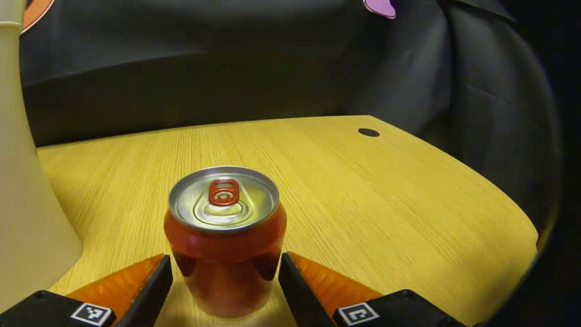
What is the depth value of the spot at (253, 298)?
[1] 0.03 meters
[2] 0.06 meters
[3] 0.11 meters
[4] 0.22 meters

3

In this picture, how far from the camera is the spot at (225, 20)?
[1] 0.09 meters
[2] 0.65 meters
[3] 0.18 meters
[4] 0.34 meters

4

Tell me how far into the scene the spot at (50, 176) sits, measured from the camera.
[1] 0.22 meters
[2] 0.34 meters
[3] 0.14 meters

1

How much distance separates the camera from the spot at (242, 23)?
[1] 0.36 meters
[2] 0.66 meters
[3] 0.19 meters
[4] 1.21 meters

1

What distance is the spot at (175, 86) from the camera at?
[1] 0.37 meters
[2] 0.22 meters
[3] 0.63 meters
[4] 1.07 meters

1

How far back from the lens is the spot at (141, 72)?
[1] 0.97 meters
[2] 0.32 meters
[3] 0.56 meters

2

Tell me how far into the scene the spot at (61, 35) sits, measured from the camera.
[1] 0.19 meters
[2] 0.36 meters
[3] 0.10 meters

1

